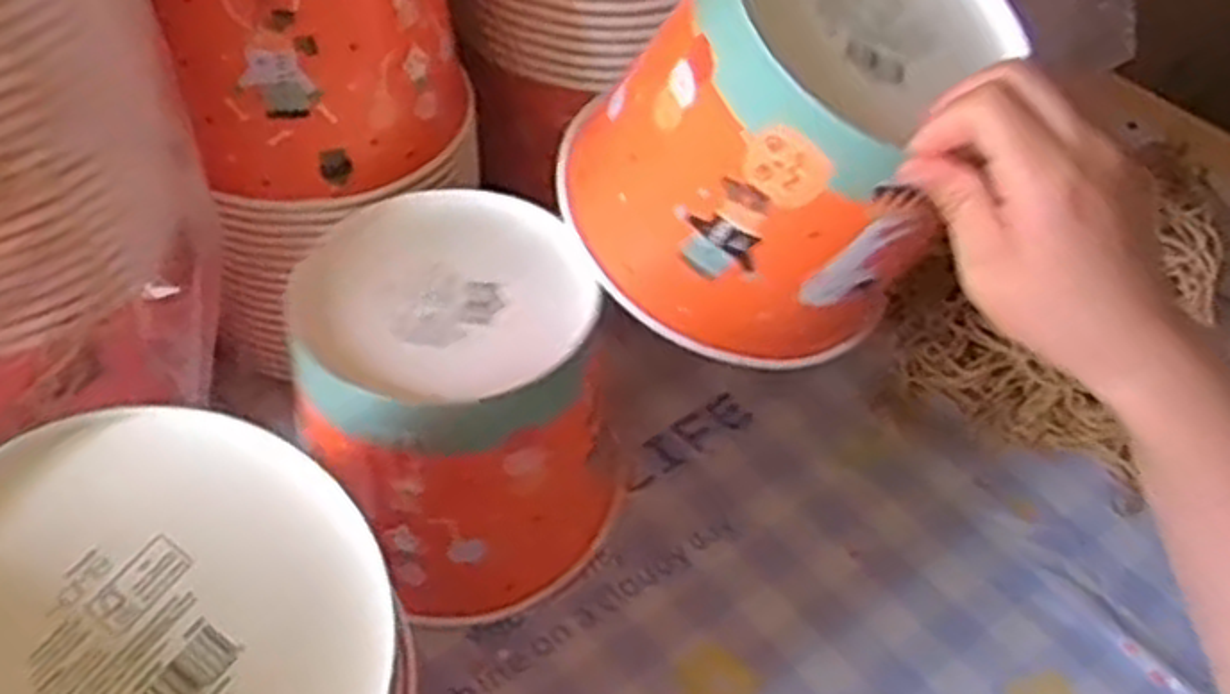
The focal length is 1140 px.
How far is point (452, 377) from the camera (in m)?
0.460
